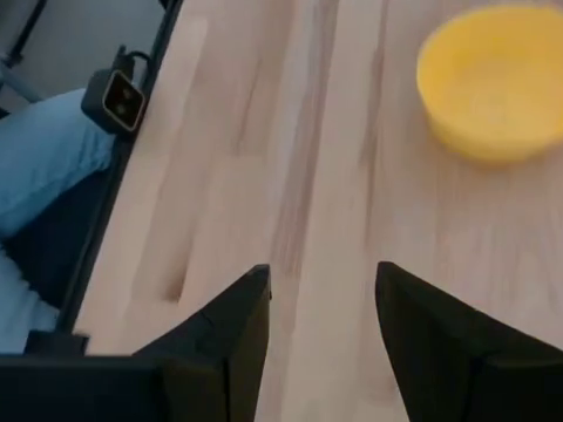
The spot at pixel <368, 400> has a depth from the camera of 23.9 cm.
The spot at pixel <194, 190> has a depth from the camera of 33.5 cm.
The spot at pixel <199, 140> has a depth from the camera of 35.4 cm.
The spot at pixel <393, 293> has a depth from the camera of 8.9 cm.
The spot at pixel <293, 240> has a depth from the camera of 29.3 cm.
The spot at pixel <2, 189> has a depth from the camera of 68.4 cm.
